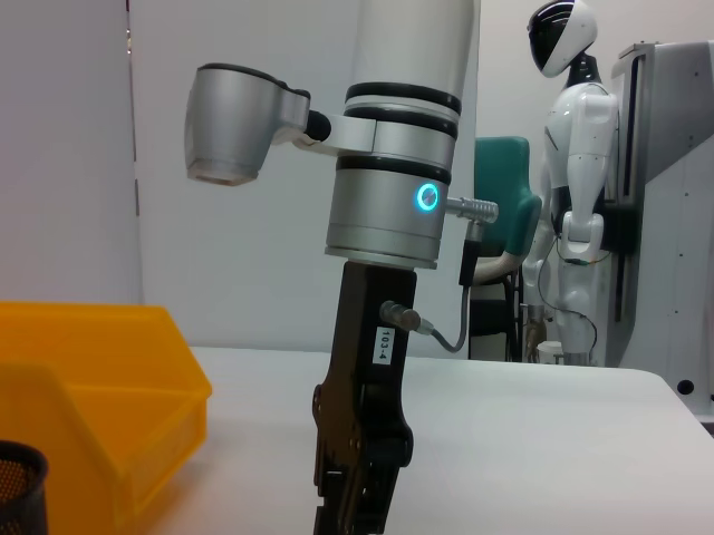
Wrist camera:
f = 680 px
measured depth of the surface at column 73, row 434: 35.8 cm
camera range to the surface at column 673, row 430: 56.7 cm
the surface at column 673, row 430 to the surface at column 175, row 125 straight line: 60.1 cm
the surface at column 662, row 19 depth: 238.1 cm
